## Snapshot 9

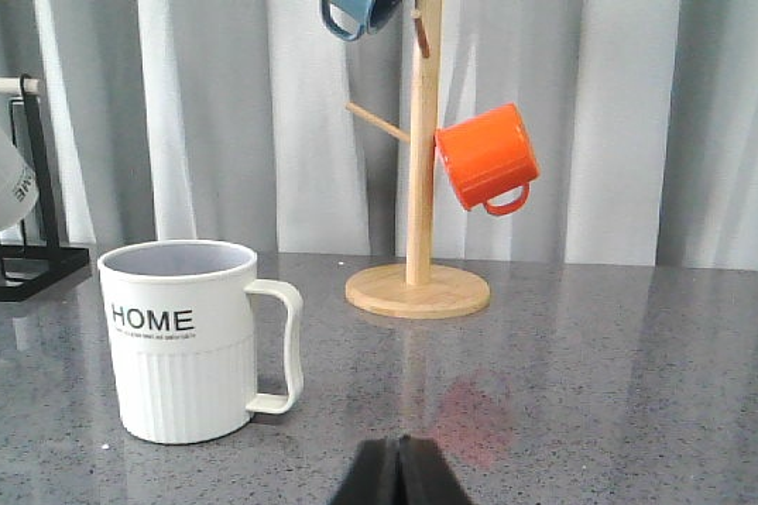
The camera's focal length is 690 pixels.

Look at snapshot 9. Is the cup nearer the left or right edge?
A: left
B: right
A
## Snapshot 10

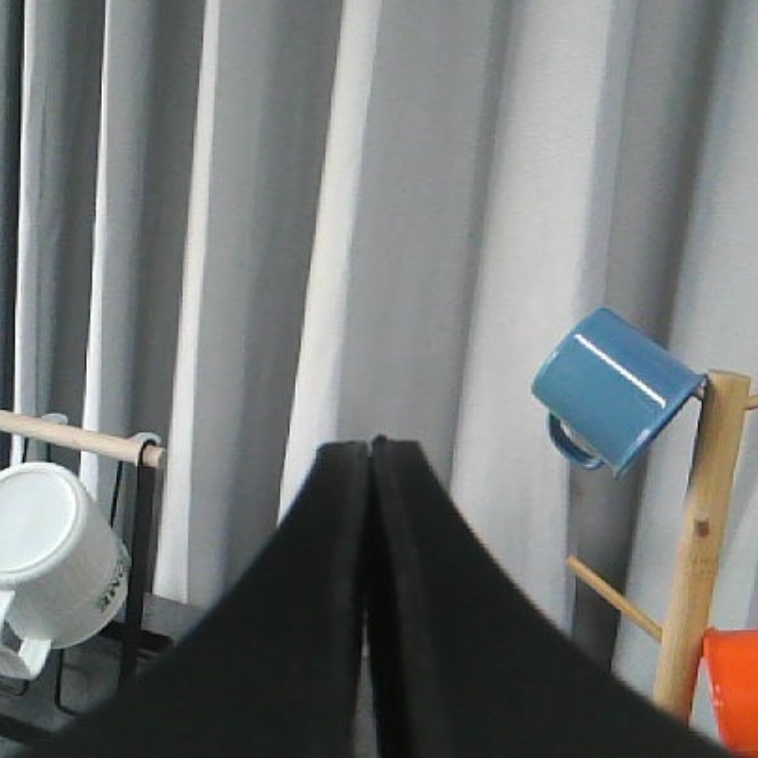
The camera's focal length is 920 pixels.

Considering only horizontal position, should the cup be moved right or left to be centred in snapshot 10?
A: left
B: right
B
